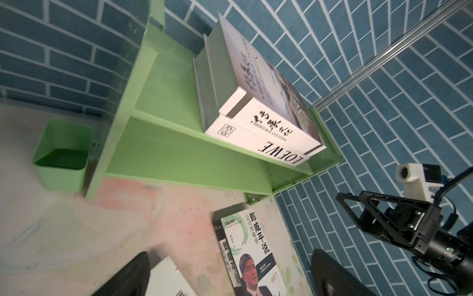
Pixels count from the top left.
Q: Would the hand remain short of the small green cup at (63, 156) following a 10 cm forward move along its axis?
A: yes
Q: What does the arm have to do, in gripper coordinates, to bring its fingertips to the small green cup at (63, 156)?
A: Move 33.3 cm to the left, 5.2 cm down and 24.8 cm forward.
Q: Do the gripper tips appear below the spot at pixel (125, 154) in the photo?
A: Yes.
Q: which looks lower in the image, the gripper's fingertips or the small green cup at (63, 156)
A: The gripper's fingertips are lower in the image.
